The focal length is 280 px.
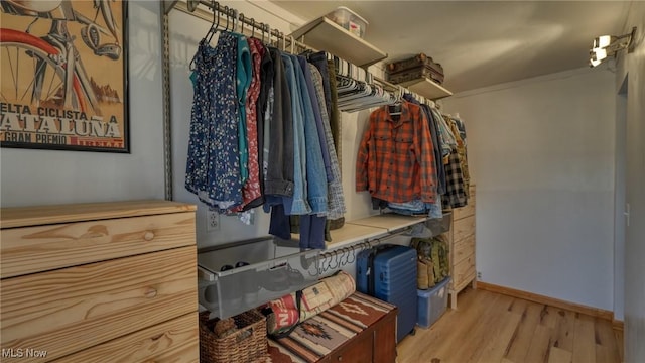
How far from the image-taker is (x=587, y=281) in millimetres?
2645

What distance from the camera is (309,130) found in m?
1.00

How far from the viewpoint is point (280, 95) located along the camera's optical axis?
3.11ft

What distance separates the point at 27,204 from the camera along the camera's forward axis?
0.89 metres

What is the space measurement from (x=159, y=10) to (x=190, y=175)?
69 centimetres

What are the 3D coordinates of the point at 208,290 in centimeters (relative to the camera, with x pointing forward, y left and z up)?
(103, 42, -40)

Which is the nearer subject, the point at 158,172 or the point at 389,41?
the point at 158,172

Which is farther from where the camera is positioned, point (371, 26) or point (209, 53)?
point (371, 26)

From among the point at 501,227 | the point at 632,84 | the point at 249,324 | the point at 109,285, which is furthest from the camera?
the point at 501,227

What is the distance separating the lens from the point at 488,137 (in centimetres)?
315

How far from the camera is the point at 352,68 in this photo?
1466 mm

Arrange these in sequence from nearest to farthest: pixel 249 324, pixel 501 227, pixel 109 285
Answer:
pixel 109 285
pixel 249 324
pixel 501 227

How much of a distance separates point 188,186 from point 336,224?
3.11ft

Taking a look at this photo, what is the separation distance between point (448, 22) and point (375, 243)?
5.44 feet

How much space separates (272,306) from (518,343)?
80.4 inches

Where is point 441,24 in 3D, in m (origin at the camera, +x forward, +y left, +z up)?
(1.80, -0.76, 1.00)

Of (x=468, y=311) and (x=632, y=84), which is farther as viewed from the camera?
(x=468, y=311)

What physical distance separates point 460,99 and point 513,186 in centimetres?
115

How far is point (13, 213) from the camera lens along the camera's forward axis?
0.71m

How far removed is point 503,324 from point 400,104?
2.12 m

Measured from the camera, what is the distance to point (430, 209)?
2.01 m

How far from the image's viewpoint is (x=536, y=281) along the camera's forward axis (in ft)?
9.50

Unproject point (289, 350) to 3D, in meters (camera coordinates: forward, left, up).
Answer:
(1.29, 0.15, -0.77)
